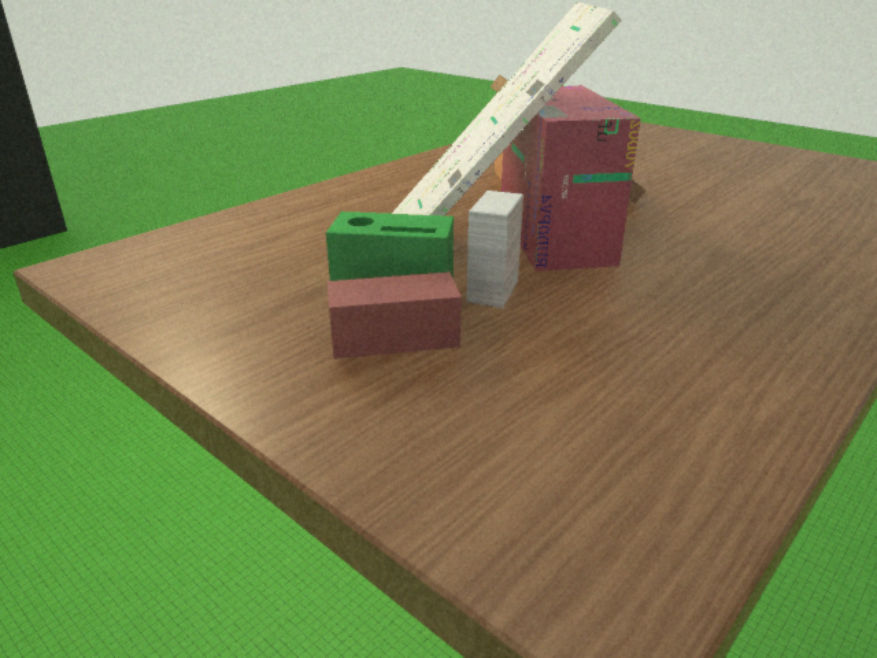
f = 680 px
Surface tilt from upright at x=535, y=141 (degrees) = 0 degrees
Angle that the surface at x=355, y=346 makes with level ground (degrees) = 90 degrees
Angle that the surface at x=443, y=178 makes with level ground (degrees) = 48 degrees
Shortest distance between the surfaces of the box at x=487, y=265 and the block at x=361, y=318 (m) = 0.027 m
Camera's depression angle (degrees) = 30 degrees
